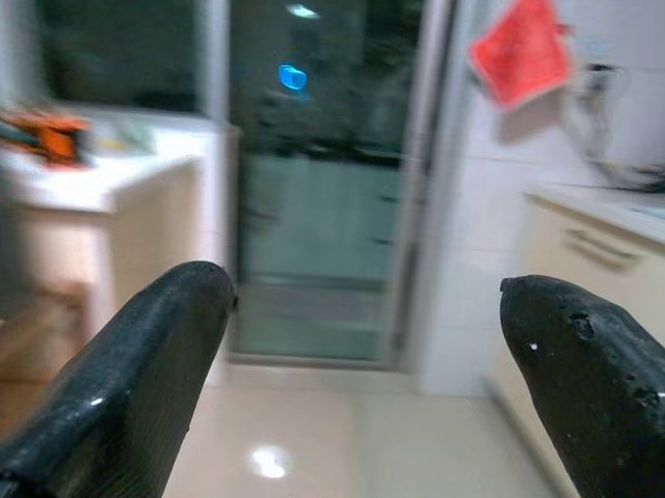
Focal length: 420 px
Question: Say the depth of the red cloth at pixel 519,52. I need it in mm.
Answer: Around 981 mm.

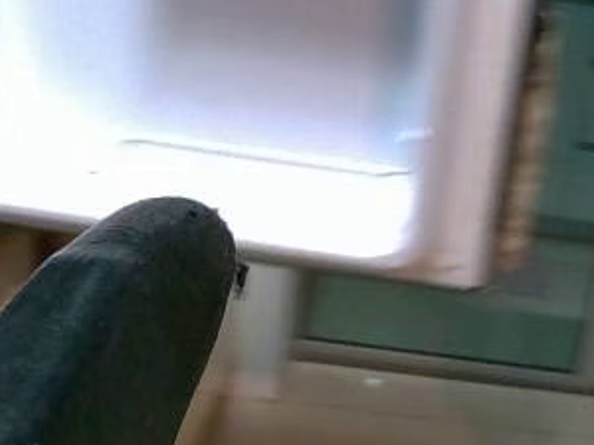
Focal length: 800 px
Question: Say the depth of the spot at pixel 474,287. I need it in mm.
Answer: Around 525 mm.

